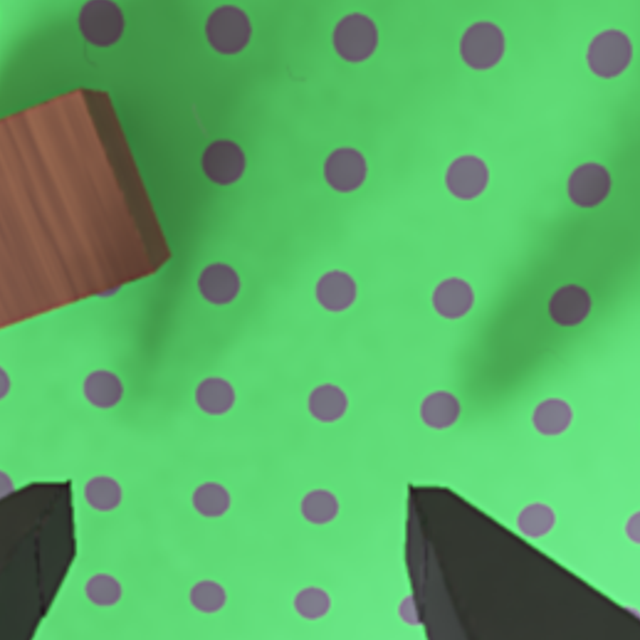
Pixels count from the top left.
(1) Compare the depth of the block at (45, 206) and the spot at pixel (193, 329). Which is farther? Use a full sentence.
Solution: In terms of distance to the camera, between the block at (45, 206) and the spot at pixel (193, 329) the larger belongs to the spot at pixel (193, 329).
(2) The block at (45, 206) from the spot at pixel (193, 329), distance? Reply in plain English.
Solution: Straight-line distance, the block at (45, 206) to the spot at pixel (193, 329): 3.9 cm.
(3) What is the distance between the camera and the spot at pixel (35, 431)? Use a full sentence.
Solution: Along the camera's viewing axis, the spot at pixel (35, 431) is 18.3 cm out.
